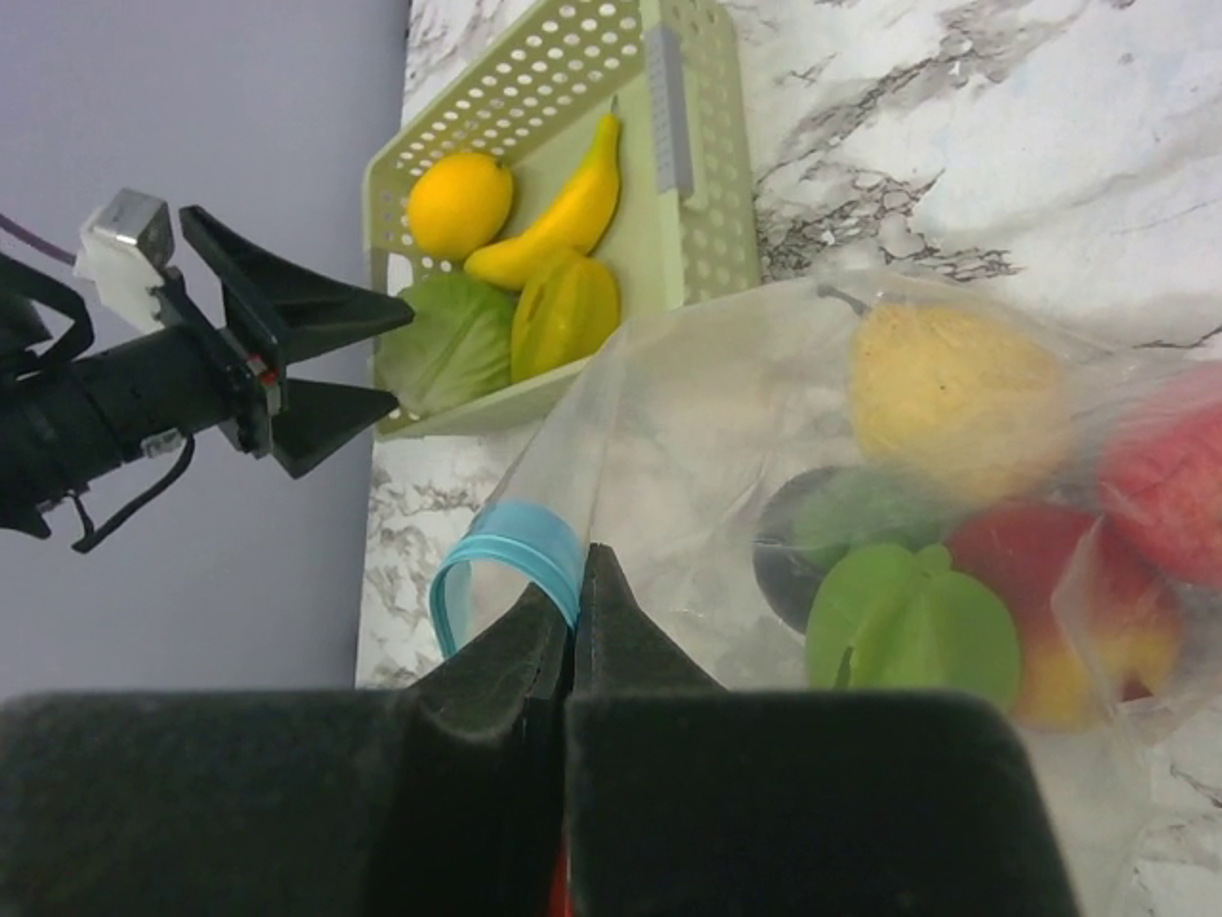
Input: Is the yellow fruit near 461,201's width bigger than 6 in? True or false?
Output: false
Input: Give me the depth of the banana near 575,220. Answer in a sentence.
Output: In this image, the depth of the banana near 575,220 is roughly 17.9 in.
